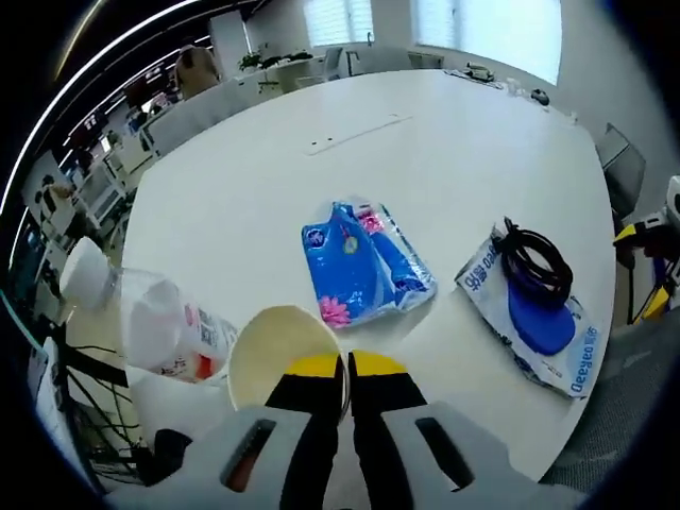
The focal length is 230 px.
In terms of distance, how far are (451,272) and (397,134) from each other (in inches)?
12.54

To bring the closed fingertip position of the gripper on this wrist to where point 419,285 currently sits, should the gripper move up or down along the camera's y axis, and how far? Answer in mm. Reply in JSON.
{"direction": "up", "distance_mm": 21}

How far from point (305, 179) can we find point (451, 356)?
1.002 ft

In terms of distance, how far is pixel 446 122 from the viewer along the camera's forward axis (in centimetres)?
43.7

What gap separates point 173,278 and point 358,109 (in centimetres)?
56.2

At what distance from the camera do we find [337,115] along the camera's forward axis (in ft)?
1.618

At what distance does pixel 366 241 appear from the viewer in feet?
0.701

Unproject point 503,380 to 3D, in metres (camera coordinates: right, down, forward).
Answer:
(0.141, 0.116, 0.141)

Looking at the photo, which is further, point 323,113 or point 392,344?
point 323,113

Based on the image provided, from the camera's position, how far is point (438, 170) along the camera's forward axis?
1.039ft

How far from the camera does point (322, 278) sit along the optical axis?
217 mm

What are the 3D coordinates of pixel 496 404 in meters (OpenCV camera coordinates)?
(0.132, 0.133, 0.130)

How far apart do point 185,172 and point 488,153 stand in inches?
27.59

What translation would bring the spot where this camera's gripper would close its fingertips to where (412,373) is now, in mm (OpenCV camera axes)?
(58, 50, 38)

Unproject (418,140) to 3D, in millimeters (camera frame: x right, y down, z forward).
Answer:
(137, -217, 380)

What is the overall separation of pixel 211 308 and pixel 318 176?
0.787ft

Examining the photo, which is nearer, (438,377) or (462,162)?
(438,377)

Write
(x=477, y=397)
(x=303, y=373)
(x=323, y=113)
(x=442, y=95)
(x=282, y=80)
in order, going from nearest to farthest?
(x=303, y=373) → (x=477, y=397) → (x=323, y=113) → (x=442, y=95) → (x=282, y=80)

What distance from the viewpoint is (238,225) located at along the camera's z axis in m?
0.287

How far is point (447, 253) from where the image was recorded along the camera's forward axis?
228 mm

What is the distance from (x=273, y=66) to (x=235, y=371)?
3331mm

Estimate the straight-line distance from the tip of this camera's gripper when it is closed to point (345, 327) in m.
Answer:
0.071

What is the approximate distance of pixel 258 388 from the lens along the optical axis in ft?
0.337

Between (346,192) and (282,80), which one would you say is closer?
(346,192)

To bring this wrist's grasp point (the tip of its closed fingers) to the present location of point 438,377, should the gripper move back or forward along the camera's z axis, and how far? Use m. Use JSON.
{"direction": "forward", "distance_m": 0.032}

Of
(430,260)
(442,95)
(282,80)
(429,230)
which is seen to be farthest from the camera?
(282,80)

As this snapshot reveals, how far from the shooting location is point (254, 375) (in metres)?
0.103
